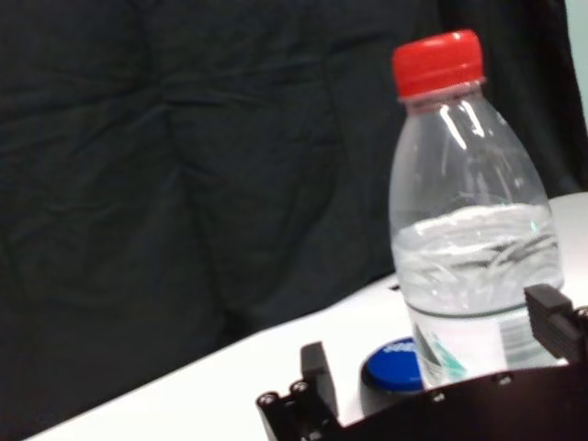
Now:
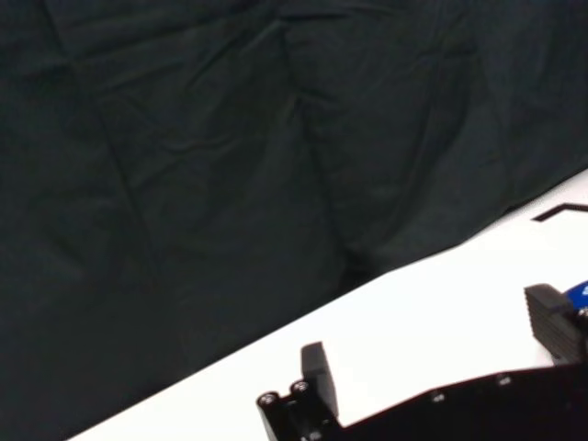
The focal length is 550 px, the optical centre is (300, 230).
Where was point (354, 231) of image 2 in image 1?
[231, 291]
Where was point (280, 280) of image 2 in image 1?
[154, 335]
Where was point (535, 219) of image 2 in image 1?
[391, 288]
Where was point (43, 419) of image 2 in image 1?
out of view
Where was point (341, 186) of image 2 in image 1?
[219, 251]
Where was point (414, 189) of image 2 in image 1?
[286, 256]
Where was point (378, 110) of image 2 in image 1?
[253, 186]
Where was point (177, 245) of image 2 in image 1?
[51, 299]
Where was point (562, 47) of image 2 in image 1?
hidden
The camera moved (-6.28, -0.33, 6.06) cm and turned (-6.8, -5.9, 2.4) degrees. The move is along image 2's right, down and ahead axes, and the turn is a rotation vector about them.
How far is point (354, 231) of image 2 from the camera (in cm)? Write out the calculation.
Same point in image 1: (231, 291)
Lens distortion: small
With the camera's turn undone = (231, 291) rotated by (6.8, 5.9, -2.4) degrees = (290, 227)
Shift in x = 290 - 354 = -64 px
Pixels from centre = 290 - 300 = -10 px
Depth = (focal length · move right - pixels from centre · move ahead) / shift = (550 · (-6.28) - (-10) · 6.06) / (-64) = (-3454 - (-60.6)) / (-64) = -3393.4 / (-64) = 53.0 cm
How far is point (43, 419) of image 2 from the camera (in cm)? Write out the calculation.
Same point in image 1: out of view, so can't triangulate
Depth ≈ 41.4 cm
